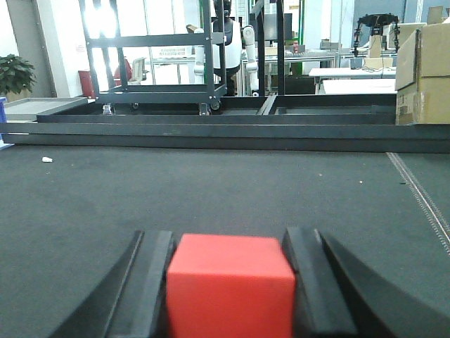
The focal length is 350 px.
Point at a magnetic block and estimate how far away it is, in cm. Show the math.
Location: (230, 295)
Endpoints: (166, 285), (294, 285)
Apparent span = 294 − 166 = 128 px
Physical span ≈ 3.1 cm
Depth = focal length × physical span / apparent span = 350 × 3.1 / 128 = 8.5 cm
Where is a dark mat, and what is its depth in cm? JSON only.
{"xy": [211, 191], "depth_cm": 80.3}
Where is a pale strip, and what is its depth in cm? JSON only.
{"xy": [422, 204], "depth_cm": 69.2}
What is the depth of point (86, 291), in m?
0.512
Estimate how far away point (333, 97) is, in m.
1.783
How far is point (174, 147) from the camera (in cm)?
110.8
